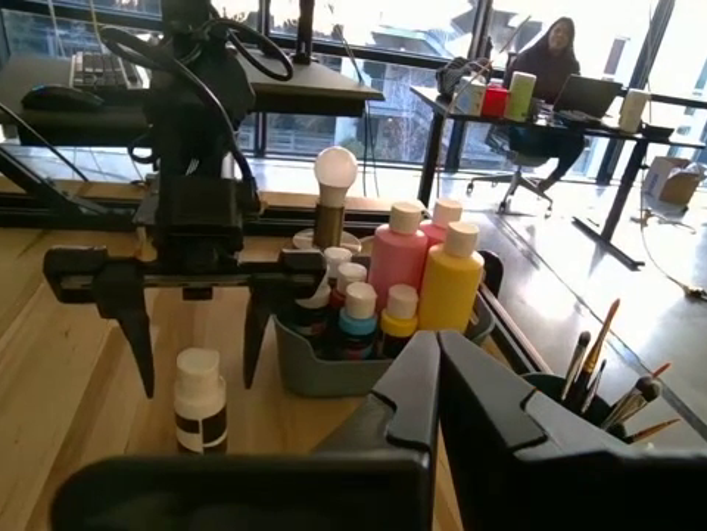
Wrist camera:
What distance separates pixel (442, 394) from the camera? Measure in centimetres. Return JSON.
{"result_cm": 8.5}
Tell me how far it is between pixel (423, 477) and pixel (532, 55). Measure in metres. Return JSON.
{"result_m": 2.966}
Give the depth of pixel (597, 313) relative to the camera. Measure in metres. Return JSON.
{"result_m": 2.293}
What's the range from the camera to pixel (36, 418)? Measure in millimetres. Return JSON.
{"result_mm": 395}
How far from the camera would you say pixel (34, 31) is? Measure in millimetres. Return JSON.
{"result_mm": 3042}
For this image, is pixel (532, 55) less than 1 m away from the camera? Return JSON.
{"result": false}
